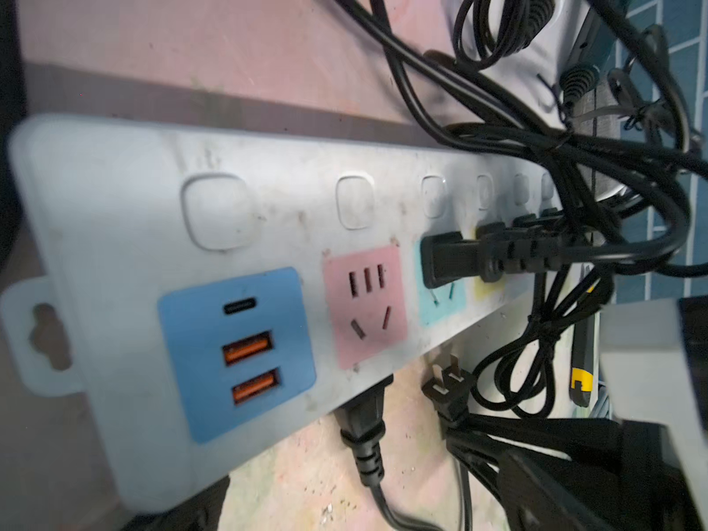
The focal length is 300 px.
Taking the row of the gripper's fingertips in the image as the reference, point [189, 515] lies below it.
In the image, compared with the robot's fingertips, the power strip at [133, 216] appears higher.
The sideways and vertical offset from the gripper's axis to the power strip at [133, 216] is 4.8 cm to the left and 7.2 cm up.
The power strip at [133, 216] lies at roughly 6.2 cm from the camera.
